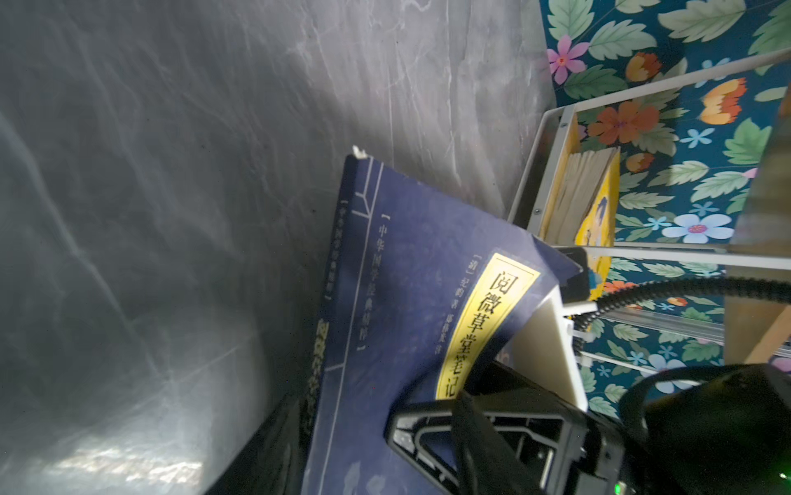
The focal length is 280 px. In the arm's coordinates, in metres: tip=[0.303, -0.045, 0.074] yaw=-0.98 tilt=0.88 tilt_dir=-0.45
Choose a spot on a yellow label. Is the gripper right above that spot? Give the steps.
Yellow label: at (506, 279)
Where the gripper would land: (344, 391)
Gap right in the picture ~ 0.081 m
Gap up in the picture ~ 0.034 m
Picture right, in the arm's axes = (cos(yaw), sin(yaw)) = (cos(-0.98), sin(-0.98)) = (0.557, -0.830)
Picture up, in the arm's axes = (-sin(yaw), cos(yaw)) = (0.830, 0.557)
Move = gap right * picture right + gap up * picture up = 0.081 * (0.557, -0.830) + 0.034 * (0.830, 0.557) = (0.073, -0.048) m
New position = tip + move = (0.303, -0.045) + (0.073, -0.048) = (0.376, -0.093) m
Length of the move = sqrt(0.073**2 + (-0.048)**2) = 0.087 m
Lined up (within 0.02 m)? 0.087 >= 0.02, so no
